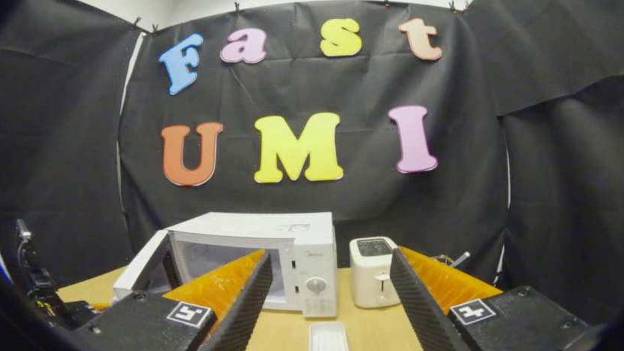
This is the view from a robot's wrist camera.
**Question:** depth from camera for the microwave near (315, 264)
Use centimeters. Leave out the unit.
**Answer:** 45.9

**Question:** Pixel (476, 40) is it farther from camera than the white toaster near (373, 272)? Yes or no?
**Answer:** yes

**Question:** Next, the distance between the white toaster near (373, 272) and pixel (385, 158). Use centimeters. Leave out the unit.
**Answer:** 55.2

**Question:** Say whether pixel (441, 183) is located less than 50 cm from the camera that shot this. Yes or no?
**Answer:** no

